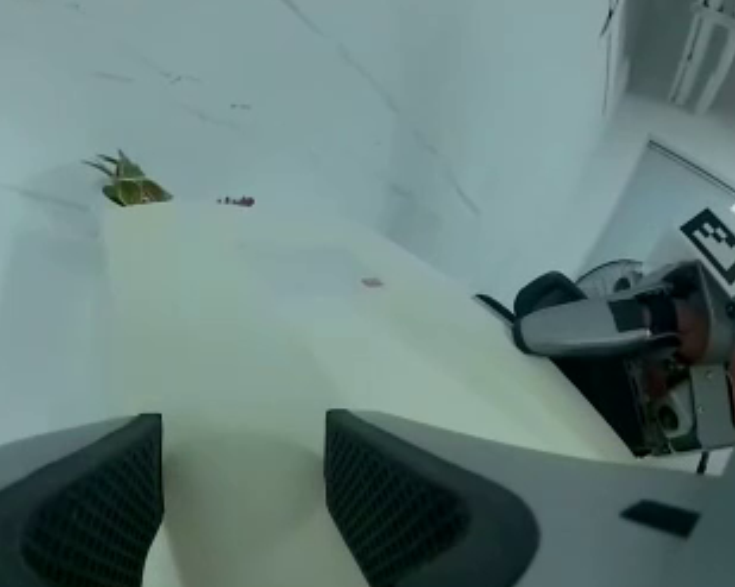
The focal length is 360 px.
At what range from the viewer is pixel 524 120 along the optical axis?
98.6 centimetres

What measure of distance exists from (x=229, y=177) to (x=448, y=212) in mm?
672

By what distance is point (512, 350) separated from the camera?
202 mm

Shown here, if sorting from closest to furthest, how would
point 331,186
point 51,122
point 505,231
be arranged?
point 51,122 < point 331,186 < point 505,231

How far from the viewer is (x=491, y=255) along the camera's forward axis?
1529mm

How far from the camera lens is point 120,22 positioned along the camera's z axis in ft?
0.66

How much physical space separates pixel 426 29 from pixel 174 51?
413 mm

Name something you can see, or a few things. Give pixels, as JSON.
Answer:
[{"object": "cream cover", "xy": [260, 326]}]

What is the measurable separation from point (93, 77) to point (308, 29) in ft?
0.83

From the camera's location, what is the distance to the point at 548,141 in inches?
49.48

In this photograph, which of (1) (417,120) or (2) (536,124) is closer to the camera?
(1) (417,120)

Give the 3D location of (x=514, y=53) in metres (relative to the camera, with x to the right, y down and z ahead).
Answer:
(0.373, -0.524, 0.738)

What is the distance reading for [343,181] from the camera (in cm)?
57.0

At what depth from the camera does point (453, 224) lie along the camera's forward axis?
1.02 meters

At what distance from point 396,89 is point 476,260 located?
969 mm

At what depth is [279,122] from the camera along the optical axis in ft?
1.33

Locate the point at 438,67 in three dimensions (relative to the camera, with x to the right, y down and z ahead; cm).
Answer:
(14.5, -38.1, 57.1)

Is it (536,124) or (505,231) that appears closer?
(536,124)
